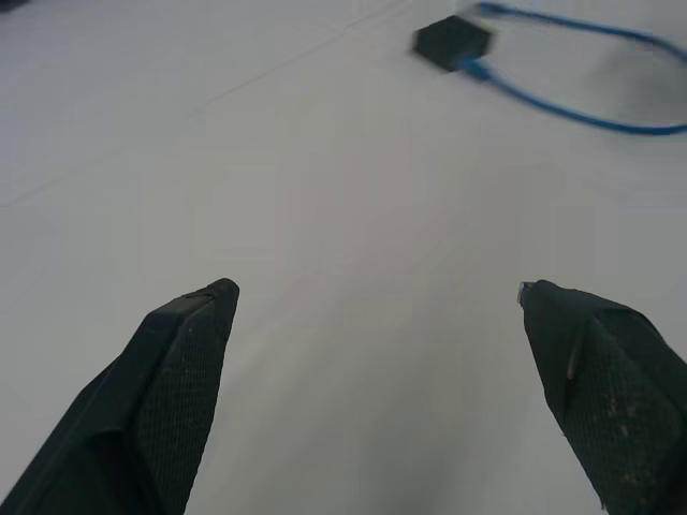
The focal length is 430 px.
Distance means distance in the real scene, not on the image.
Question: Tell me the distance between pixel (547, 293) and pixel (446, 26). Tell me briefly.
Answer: Straight-line distance, pixel (547, 293) to pixel (446, 26): 37.5cm.

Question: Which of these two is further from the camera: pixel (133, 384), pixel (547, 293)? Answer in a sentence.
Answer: Of the two, pixel (133, 384) and pixel (547, 293), the farther is pixel (547, 293).

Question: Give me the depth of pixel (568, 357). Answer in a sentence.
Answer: The z-distance from the camera to pixel (568, 357) is 7.8cm.

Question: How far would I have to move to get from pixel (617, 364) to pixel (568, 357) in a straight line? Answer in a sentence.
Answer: The straight-line distance between pixel (617, 364) and pixel (568, 357) is 1.4cm.

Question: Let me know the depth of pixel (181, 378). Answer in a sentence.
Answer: The range from the camera to pixel (181, 378) is 7.0cm.

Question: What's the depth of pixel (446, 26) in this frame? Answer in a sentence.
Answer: In this image, the depth of pixel (446, 26) is roughly 38.4cm.

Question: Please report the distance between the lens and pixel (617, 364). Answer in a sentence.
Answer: Judging by eye, pixel (617, 364) is 6.5cm from the camera.

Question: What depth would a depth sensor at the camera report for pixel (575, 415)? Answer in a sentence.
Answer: The depth of pixel (575, 415) is 7.5cm.

